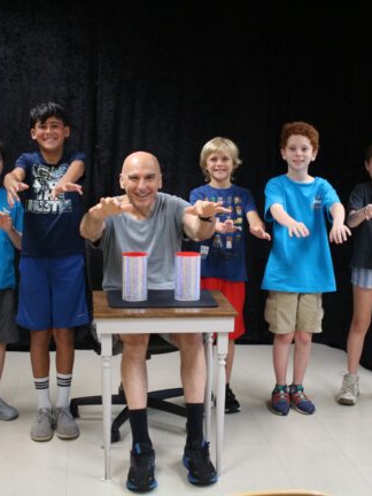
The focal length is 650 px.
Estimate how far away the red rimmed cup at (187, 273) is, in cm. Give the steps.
Edge pixels: (187, 251), (186, 301)
Real span ≈ 19.6 cm
Span in the image = sqrt((187 - 186)^2 + (301 - 251)^2) = 50 px
Distance = focal length * real span / span in the image = 650 * 19.6 / 50 = 254.8 cm
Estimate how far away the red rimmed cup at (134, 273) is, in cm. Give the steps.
Edge pixels: (134, 251), (134, 302)
Real span ≈ 19.7 cm
Span in the image = 302 - 251 = 51 px
Distance = focal length * real span / span in the image = 650 * 19.7 / 51 = 251.1 cm
